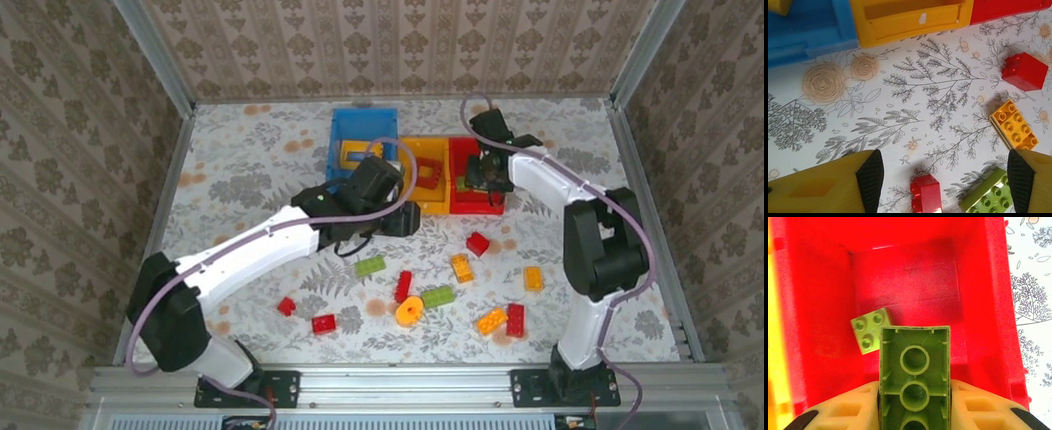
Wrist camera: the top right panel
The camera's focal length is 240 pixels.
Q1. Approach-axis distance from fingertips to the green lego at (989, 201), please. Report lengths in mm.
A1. Roughly 94mm ahead of the tips.

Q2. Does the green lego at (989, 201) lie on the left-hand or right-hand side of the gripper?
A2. right

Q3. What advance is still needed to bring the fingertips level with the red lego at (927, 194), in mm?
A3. I'd say 78mm.

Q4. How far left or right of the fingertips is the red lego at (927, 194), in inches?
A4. Probably 0.6in to the left.

